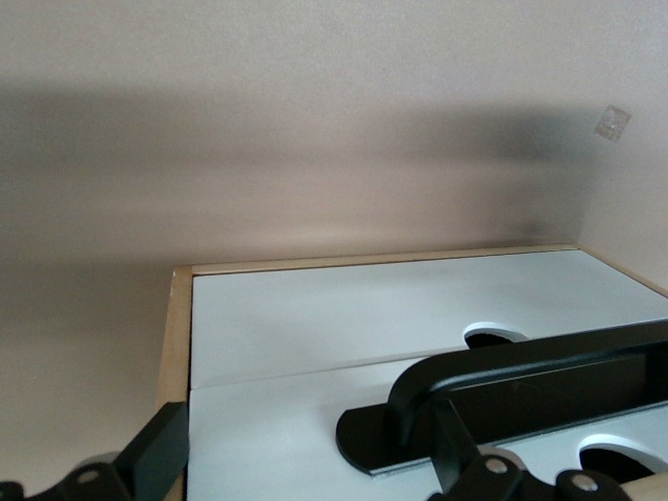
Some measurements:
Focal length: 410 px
- How far is the point at (198,421) from me, looking through this camera? Don't use digits.
- seventeen centimetres
- What's the depth of the white panel near (314,312) in this frame? Don't use digits.
- twenty-four centimetres
- how about the point at (604,434), is it farther than 23 centimetres from the camera
Return a boolean.
- false
- How far off is the point at (555,293) from whoever took this picture? Don't use digits.
- twenty-eight centimetres
- Of the two, the point at (167,478) and the point at (68,86), which one is farther back?
- the point at (68,86)
- The point at (573,354) is how far from the camera? Don't use digits.
- seventeen centimetres
- Quick one: depth of the point at (168,95)? Don't use digits.
- twenty-two centimetres
